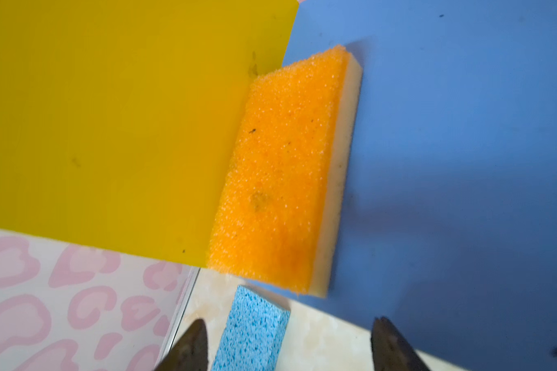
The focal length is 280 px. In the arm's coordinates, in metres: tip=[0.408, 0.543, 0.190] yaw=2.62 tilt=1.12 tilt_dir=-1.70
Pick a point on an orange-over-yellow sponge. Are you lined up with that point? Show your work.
Orange-over-yellow sponge: at (272, 243)
Going straight down, the gripper lands at: (329, 335)
Error right in the picture ~ -0.015 m
Error up in the picture ~ 0.035 m
Picture right, in the arm's axes = (cos(yaw), sin(yaw)) = (cos(2.62), sin(2.62)) = (-0.867, 0.498)
Picture up, in the arm's axes = (-sin(yaw), cos(yaw)) = (-0.498, -0.867)
Move = error right * picture right + error up * picture up = -0.015 * (-0.867, 0.498) + 0.035 * (-0.498, -0.867) = (-0.004, -0.038) m
Target = tip + move = (0.408, 0.543) + (-0.004, -0.038) = (0.404, 0.505) m
Length of the move = sqrt((-0.004)**2 + (-0.038)**2) = 0.038 m
Lined up (within 0.02 m)? 0.038 >= 0.02, so no
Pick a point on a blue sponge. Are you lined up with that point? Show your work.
Blue sponge: at (245, 360)
Going straight down, the gripper lands at: (329, 335)
Error right in the picture ~ -0.180 m
Error up in the picture ~ -0.017 m
Picture right, in the arm's axes = (cos(yaw), sin(yaw)) = (cos(2.62), sin(2.62)) = (-0.867, 0.498)
Picture up, in the arm's axes = (-sin(yaw), cos(yaw)) = (-0.498, -0.867)
Move = error right * picture right + error up * picture up = -0.180 * (-0.867, 0.498) + (-0.017) * (-0.498, -0.867) = (0.165, -0.075) m
Target = tip + move = (0.408, 0.543) + (0.165, -0.075) = (0.573, 0.468) m
Length of the move = sqrt(0.165**2 + (-0.075)**2) = 0.181 m
Lined up (within 0.02 m)? 0.181 >= 0.02, so no
